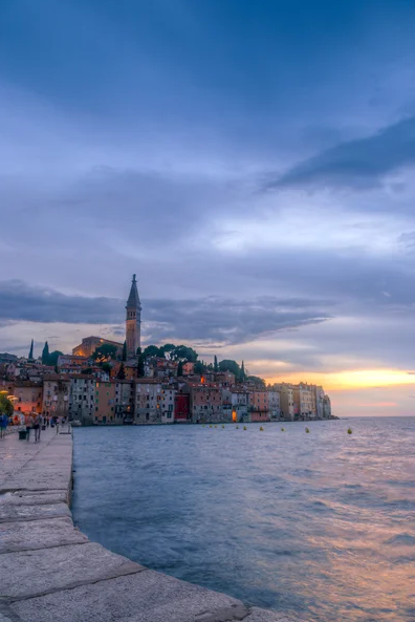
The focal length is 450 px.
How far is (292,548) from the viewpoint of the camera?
31.6 ft

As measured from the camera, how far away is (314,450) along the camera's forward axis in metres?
43.2

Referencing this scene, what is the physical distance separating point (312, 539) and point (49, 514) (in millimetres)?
6661

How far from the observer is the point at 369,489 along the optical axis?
19072 mm

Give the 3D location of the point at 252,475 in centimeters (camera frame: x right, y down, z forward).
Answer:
(228, 845, 2293)

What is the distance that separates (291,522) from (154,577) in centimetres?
955

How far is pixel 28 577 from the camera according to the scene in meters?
3.62

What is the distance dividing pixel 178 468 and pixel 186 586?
2435 centimetres

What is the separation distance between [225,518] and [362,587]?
5450mm

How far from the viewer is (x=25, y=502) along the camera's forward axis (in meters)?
7.03

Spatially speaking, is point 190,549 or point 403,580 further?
point 190,549

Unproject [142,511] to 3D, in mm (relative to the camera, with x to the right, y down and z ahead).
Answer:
(-1917, 5880, 13116)

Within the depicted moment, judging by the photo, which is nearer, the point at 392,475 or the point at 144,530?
the point at 144,530

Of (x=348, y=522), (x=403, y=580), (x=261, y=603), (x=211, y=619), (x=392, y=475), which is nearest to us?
(x=211, y=619)

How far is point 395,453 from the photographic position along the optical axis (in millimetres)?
40775

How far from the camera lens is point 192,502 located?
1467cm

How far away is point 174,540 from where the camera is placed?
9938 mm

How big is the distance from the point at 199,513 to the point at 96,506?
3265mm

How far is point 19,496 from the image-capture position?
7.56 meters

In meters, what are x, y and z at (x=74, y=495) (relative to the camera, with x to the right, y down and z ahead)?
(-4.64, 6.48, 15.69)

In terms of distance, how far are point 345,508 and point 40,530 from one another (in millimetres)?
11885

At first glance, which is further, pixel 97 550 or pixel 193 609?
pixel 97 550

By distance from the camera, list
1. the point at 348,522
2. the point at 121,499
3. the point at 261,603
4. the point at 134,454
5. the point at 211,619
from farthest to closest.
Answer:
1. the point at 134,454
2. the point at 121,499
3. the point at 348,522
4. the point at 261,603
5. the point at 211,619
